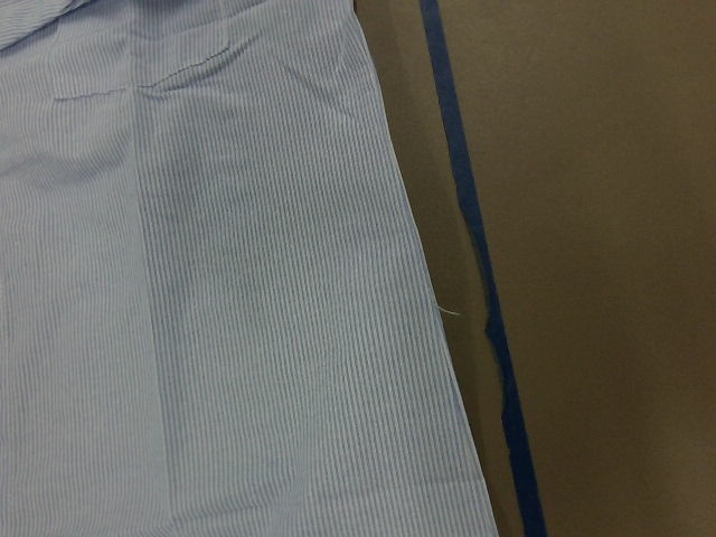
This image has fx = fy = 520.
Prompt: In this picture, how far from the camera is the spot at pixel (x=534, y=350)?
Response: 24.8 cm.

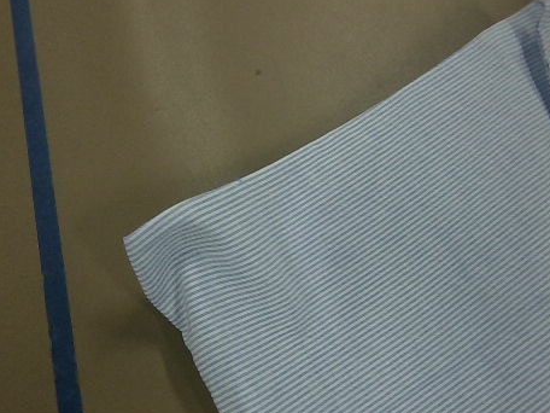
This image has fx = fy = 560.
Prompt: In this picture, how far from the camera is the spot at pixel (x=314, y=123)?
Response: 31.3 cm.

